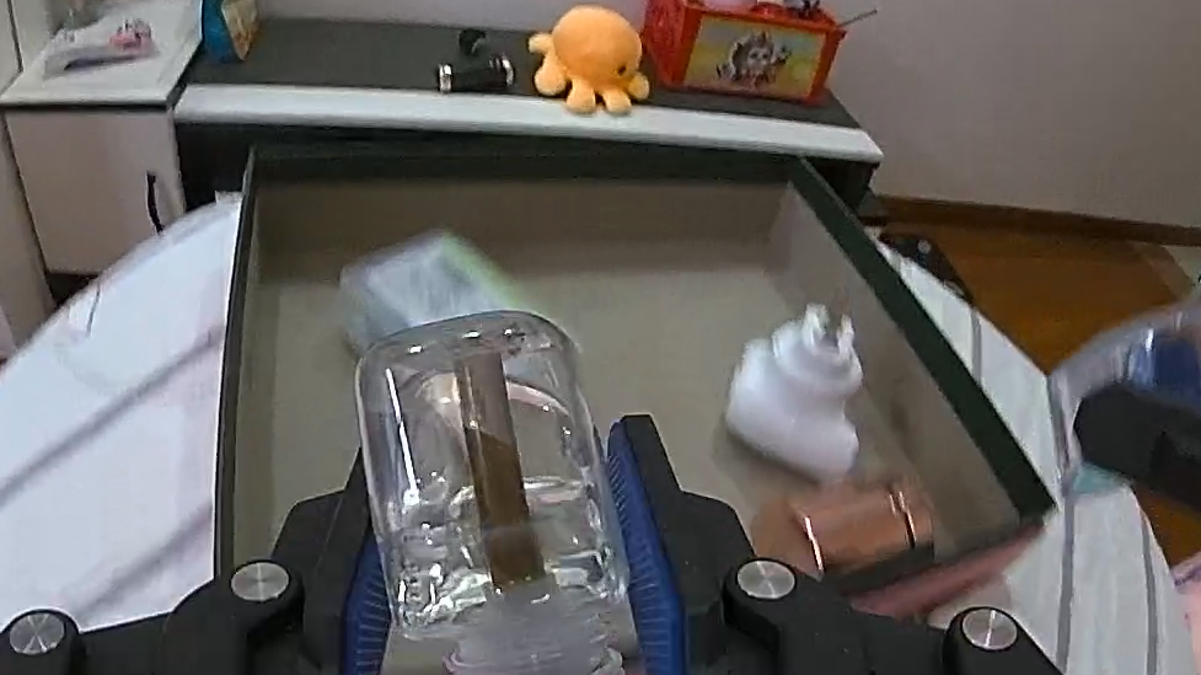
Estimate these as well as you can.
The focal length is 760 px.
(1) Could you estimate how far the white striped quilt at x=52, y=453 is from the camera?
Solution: The white striped quilt at x=52, y=453 sits about 24.6 centimetres away.
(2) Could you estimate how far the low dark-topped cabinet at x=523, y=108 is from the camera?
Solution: The low dark-topped cabinet at x=523, y=108 sits about 114.6 centimetres away.
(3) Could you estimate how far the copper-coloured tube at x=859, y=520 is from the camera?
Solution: The copper-coloured tube at x=859, y=520 sits about 21.5 centimetres away.
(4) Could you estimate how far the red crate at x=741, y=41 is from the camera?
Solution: The red crate at x=741, y=41 sits about 123.5 centimetres away.
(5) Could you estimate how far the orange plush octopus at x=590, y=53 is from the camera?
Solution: The orange plush octopus at x=590, y=53 sits about 114.1 centimetres away.
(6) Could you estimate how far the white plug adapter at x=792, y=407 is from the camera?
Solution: The white plug adapter at x=792, y=407 sits about 26.9 centimetres away.
